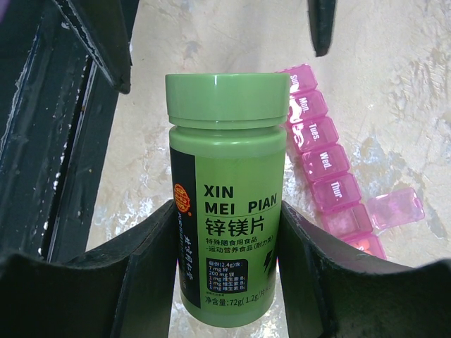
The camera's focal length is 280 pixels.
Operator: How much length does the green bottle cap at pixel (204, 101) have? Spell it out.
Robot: four centimetres
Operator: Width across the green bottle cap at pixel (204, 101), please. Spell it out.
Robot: two centimetres
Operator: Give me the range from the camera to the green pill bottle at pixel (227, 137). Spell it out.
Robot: ten centimetres
